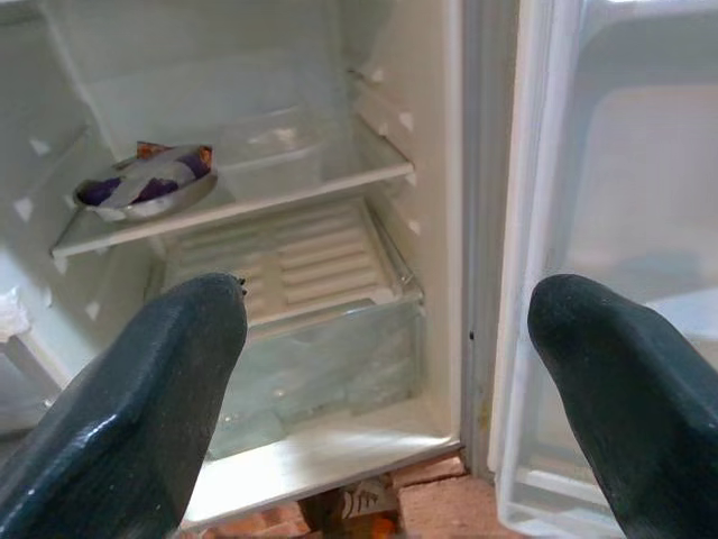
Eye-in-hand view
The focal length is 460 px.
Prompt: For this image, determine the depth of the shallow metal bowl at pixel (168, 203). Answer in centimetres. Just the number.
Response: 46.6

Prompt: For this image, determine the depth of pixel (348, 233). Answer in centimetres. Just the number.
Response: 68.0

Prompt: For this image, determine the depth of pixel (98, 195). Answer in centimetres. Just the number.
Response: 47.6

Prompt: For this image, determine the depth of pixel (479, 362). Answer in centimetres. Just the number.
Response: 51.5

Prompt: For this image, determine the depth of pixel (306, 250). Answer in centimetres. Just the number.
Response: 65.8

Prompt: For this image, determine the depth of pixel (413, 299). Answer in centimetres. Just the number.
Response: 59.5

